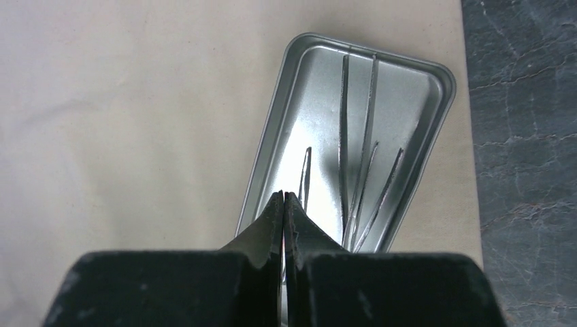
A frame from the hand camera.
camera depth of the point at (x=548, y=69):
14.9 centimeters.
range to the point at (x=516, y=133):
15.8 centimeters.
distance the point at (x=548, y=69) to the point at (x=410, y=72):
6.6 centimeters.
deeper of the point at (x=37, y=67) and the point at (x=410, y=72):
The point at (x=37, y=67).
